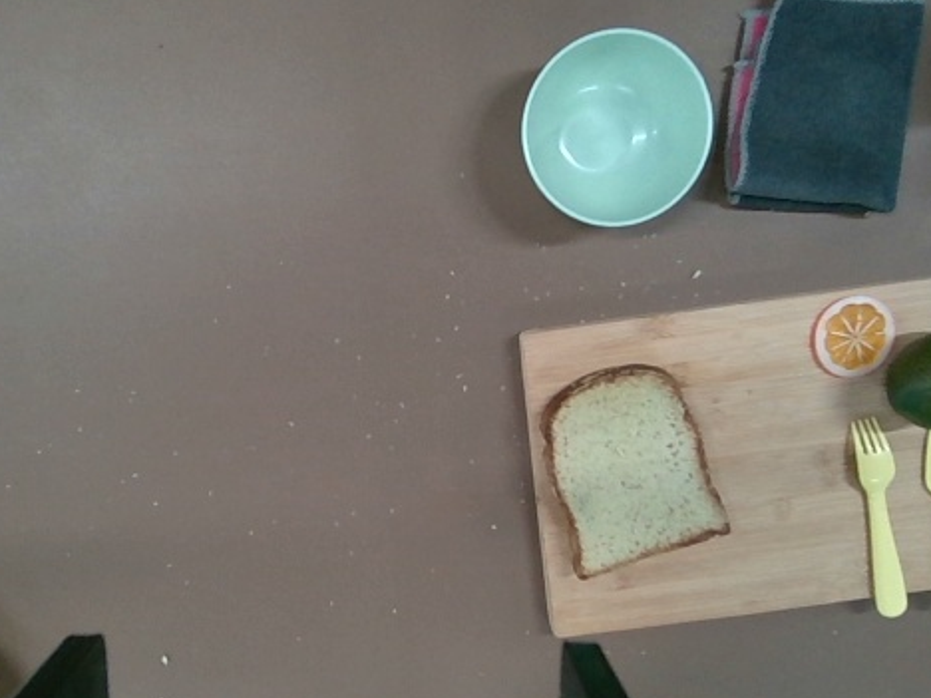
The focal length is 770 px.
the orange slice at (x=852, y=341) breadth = 58 millimeters
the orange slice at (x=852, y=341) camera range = 540 millimeters
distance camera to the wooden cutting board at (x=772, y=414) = 555 millimeters
